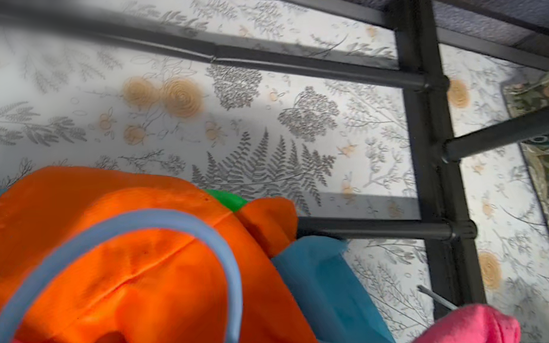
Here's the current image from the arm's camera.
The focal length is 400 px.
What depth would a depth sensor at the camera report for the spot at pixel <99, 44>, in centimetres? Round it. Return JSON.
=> {"result_cm": 34}
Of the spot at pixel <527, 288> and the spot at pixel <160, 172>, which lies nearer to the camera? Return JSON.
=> {"result": "spot at pixel <160, 172>"}
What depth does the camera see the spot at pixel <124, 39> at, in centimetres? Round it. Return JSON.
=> {"result_cm": 33}
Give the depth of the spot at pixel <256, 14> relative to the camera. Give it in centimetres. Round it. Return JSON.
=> {"result_cm": 43}
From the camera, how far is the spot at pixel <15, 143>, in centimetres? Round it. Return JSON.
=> {"result_cm": 30}
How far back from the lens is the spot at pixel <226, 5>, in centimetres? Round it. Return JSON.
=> {"result_cm": 41}
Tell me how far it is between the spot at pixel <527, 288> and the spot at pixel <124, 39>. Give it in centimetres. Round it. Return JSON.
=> {"result_cm": 52}
